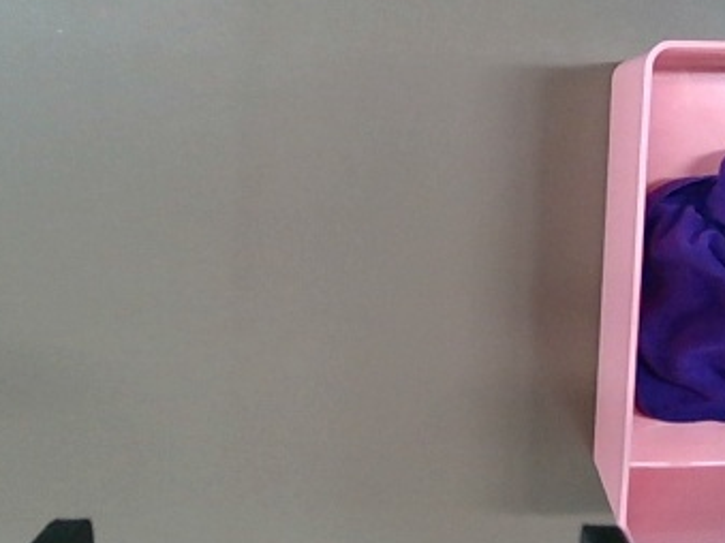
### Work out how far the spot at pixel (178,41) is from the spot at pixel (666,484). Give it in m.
Approximately 0.466 m.

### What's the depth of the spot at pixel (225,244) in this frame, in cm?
Approximately 58.8 cm.

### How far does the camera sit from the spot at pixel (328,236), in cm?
Approximately 58.6 cm.

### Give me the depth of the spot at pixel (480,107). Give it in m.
Approximately 0.564 m.

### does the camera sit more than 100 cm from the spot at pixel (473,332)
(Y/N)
N.

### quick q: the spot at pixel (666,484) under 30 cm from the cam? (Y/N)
N.

